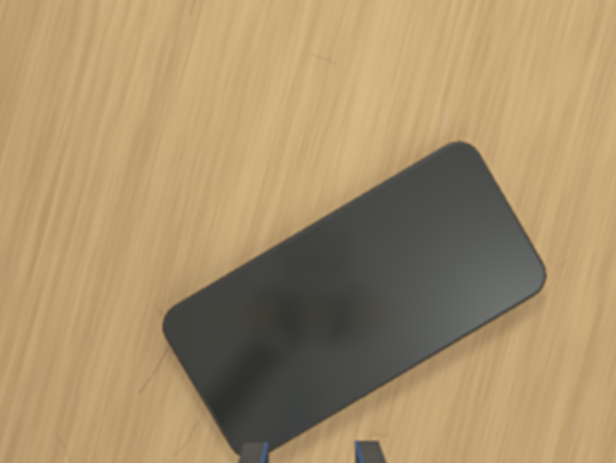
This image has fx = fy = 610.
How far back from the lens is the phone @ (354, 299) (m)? 0.241m
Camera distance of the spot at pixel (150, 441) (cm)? 24.8cm
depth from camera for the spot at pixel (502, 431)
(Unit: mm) 247mm
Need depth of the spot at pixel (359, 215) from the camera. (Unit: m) 0.242m
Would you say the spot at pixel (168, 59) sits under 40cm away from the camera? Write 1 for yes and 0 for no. 1
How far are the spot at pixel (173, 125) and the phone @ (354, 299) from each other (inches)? 4.0in
